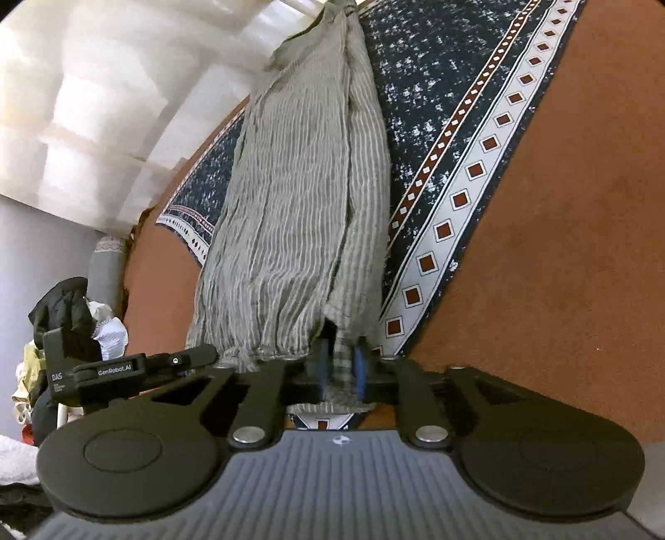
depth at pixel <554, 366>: 12.3 centimeters.
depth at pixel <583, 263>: 12.4 centimeters.
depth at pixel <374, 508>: 3.9 centimeters.
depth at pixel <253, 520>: 3.6 centimeters.
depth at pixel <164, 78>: 48.7 centimeters.
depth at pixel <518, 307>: 14.5 centimeters.
